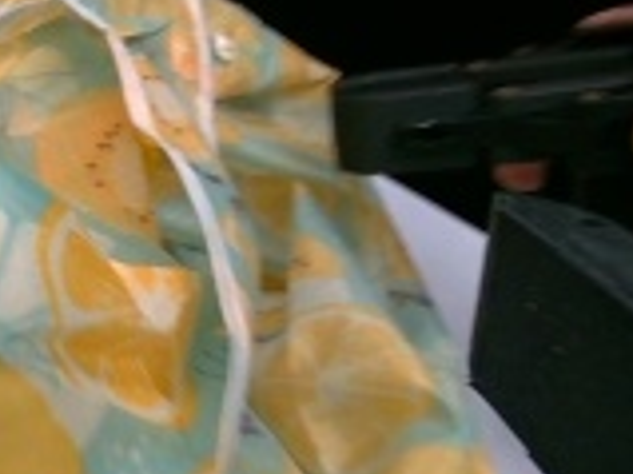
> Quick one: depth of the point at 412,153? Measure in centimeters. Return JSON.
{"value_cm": 24.1}
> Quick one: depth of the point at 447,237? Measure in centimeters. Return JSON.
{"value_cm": 39.8}
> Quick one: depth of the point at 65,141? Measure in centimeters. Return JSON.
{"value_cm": 18.8}
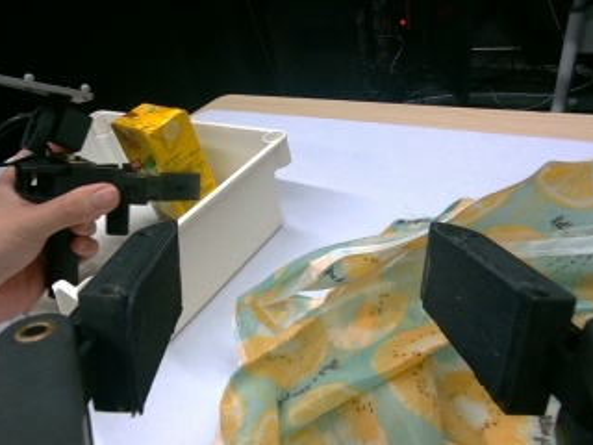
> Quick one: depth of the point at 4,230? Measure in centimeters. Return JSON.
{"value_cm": 24.5}
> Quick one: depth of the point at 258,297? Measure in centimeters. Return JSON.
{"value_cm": 21.2}
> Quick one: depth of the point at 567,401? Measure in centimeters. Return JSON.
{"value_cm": 6.8}
